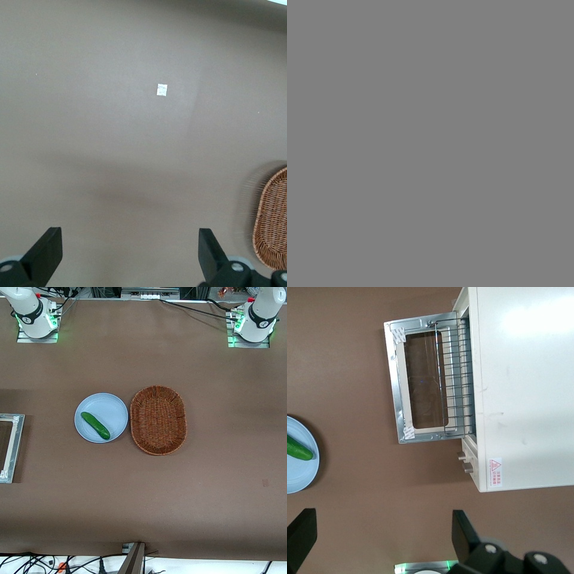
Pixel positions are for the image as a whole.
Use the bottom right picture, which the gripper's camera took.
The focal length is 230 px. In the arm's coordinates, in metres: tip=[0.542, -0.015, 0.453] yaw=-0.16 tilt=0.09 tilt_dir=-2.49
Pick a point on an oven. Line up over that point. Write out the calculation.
Oven: pixel (533, 388)
Where the gripper would land: (410, 419)
Offset right in the picture ~ 0.204 m
Offset up in the picture ~ 0.072 m
Picture right, in the arm's axes = (cos(yaw), sin(yaw)) = (cos(-0.16), sin(-0.16)) = (0.987, -0.159)
Picture up, in the arm's axes = (-sin(yaw), cos(yaw)) = (0.159, 0.987)
Move = offset right * picture right + offset up * picture up = 0.204 * (0.987, -0.159) + 0.072 * (0.159, 0.987) = (0.213, 0.039) m
Goal = tip + move = (0.542, -0.015) + (0.213, 0.039) = (0.755, 0.024) m
Length of the move = sqrt(0.213**2 + 0.039**2) = 0.217 m
Lined up already (within 0.02 m)? 0.217 >= 0.02, so no
